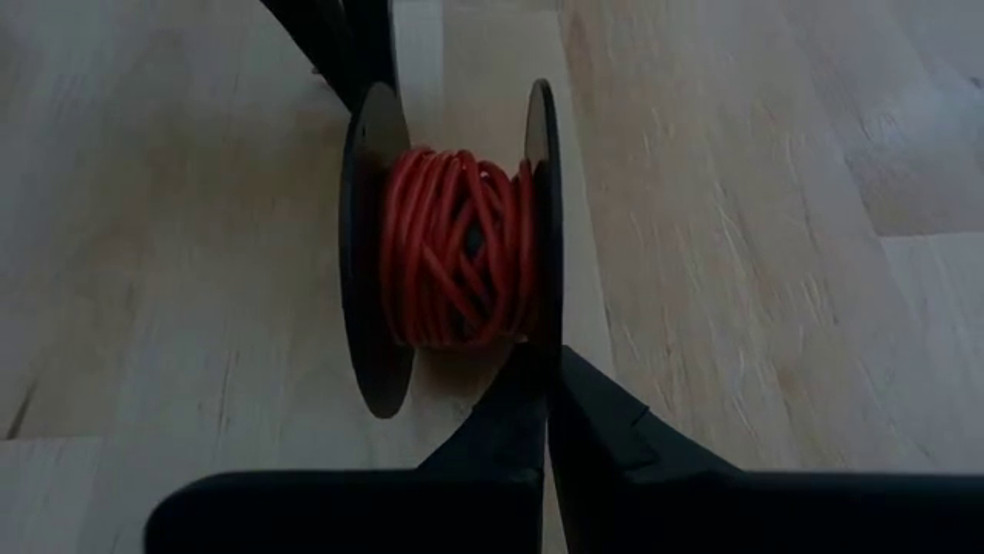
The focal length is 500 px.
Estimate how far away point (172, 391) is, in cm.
12.5
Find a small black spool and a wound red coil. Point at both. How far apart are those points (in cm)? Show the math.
Small black spool: at (377, 143), depth ≈ 10.0 cm
Wound red coil: at (458, 290), depth ≈ 9.4 cm
Offset in the image plane ≈ 3.3 cm
Depth offset = 10.0 − 9.4 = 0.6 cm
Distance = √(offset in the image plane² + depth offset²) = √(3.3² + 0.6²) = 3.4 cm
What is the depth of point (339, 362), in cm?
12.9
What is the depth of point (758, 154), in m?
0.159
